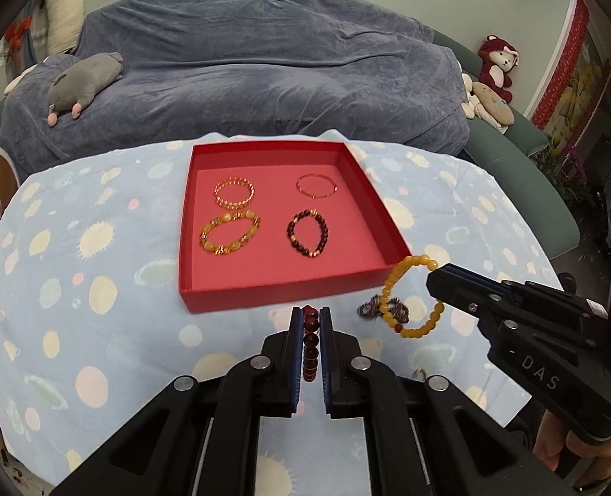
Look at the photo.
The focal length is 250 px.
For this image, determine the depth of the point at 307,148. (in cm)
38.1
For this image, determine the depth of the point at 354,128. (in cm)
89.3
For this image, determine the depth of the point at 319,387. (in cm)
21.0
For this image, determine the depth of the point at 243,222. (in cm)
31.1
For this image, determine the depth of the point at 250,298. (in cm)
22.6
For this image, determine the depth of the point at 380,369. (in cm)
7.2
